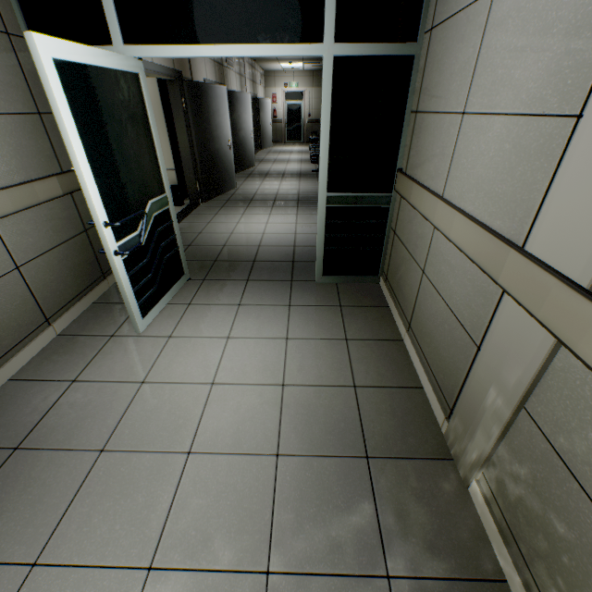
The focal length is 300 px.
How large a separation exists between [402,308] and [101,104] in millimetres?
2703

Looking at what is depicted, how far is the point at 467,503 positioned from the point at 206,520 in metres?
1.27

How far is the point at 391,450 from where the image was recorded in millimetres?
1681

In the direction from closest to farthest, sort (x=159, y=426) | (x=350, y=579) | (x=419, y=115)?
(x=350, y=579)
(x=159, y=426)
(x=419, y=115)

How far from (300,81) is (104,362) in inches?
693

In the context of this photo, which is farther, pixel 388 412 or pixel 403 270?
pixel 403 270

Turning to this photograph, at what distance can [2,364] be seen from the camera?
6.93 feet

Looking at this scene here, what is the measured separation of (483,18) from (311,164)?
378 inches

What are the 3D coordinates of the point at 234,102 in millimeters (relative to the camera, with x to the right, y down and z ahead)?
(-1680, -5294, 8086)

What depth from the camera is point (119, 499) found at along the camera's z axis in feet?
4.85

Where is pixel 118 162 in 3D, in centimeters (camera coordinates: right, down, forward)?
(-131, -99, 219)

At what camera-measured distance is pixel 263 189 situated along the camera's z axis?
720 centimetres

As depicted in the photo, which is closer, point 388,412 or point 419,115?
point 388,412

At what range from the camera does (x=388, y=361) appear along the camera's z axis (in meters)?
2.28

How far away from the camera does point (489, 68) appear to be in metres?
1.39

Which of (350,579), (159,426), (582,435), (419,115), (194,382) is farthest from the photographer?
(419,115)

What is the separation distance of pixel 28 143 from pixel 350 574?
3.44m

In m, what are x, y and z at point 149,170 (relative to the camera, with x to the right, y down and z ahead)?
(-1.27, -1.09, 2.56)

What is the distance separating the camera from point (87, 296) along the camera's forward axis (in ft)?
9.53

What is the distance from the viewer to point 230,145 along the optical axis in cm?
665

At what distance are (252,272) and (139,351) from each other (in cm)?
155

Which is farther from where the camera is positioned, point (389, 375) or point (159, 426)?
point (389, 375)

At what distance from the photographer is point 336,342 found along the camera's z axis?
96.9 inches
